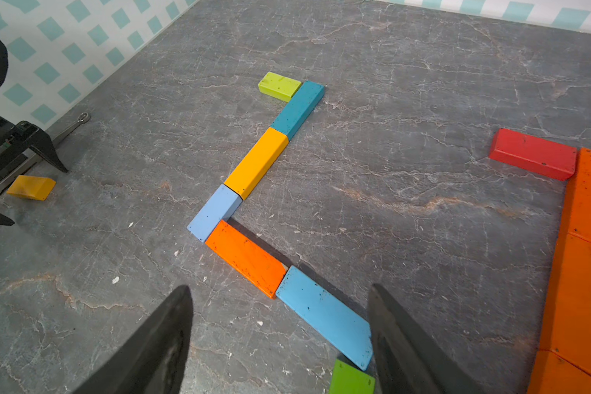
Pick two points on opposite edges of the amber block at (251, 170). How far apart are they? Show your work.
True size ~ 8.9 cm
Edge pixels: (234, 191), (282, 133)
Size in pixels = sqrt((282 - 234)**2 + (191 - 133)**2) = 75 px
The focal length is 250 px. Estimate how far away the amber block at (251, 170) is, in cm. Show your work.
Depth = focal length * true size / size in pixels = 250 * 8.9 / 75 = 29.7 cm
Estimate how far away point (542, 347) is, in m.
0.18
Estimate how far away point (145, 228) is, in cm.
30.9
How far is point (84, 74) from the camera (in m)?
0.55
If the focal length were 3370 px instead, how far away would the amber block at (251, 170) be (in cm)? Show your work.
Depth = focal length * true size / size in pixels = 3370 * 8.9 / 75 = 399.9 cm
